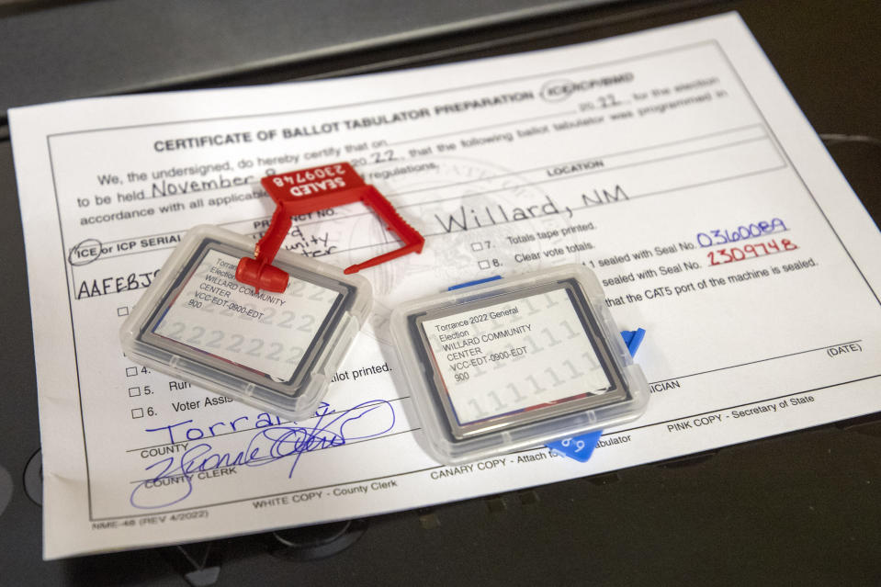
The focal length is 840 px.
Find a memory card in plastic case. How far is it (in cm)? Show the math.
Pixel: (516, 364)
Edges: (404, 371), (630, 356)
Size in pixels = sqrt((630 - 404)**2 + (371 - 356)**2) = 226 px
Physical size ~ 4.6 cm
Depth = focal length * physical size / size in pixels = 840 * 4.6 / 226 = 17.1 cm
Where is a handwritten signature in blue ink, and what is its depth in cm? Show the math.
Pixel: (264, 449)
Edges: (131, 491), (392, 409)
Size in pixels = sqrt((392 - 131)**2 + (491 - 409)**2) = 274 px
Physical size ~ 5.6 cm
Depth = focal length * physical size / size in pixels = 840 * 5.6 / 274 = 17.2 cm
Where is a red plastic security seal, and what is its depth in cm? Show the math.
Pixel: (310, 201)
Edges: (239, 262), (386, 199)
Size in pixels = sqrt((386 - 239)**2 + (262 - 199)**2) = 160 px
Physical size ~ 3.7 cm
Depth = focal length * physical size / size in pixels = 840 * 3.7 / 160 = 19.4 cm
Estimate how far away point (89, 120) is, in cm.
20.3
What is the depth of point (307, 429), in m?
0.172
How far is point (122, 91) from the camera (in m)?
0.207
